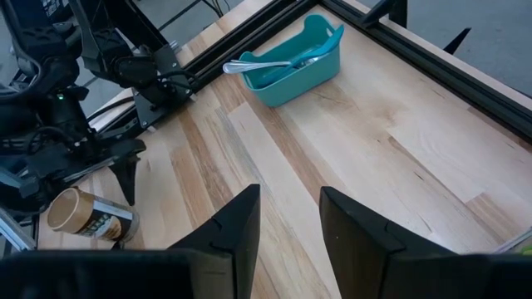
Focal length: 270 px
Operator: Which way, left or right, should you tell someone standing in front of the camera and facing it to turn so the round tan-lidded jar is straight ahead? Answer in JSON.
Robot: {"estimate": "right"}
Operator: Which way should the round tan-lidded jar slide to reach the farther side edge of the photo, right or left? Answer in JSON.
Robot: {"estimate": "right"}
